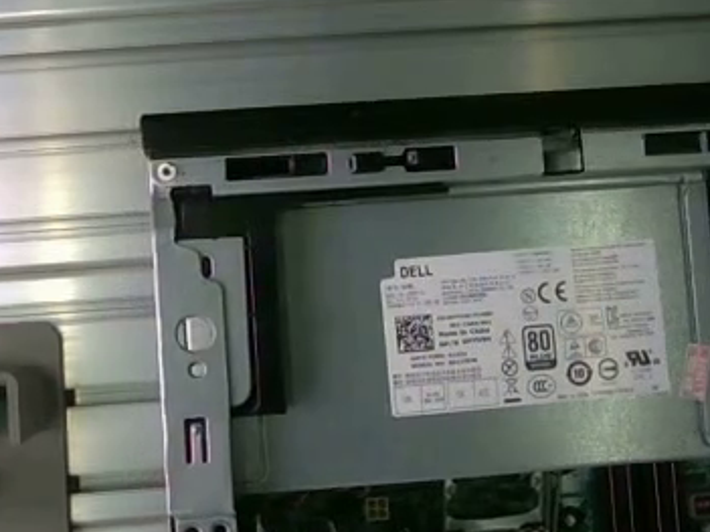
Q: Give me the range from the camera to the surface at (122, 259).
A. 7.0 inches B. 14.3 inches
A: B
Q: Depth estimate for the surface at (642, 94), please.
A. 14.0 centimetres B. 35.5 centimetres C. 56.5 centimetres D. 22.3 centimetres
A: D
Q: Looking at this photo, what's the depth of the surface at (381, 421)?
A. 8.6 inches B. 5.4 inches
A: A
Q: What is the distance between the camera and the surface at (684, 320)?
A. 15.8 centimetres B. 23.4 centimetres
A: B
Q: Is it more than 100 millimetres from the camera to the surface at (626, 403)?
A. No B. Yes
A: B
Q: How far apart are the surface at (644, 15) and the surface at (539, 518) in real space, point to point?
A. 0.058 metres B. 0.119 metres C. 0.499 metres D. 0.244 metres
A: D
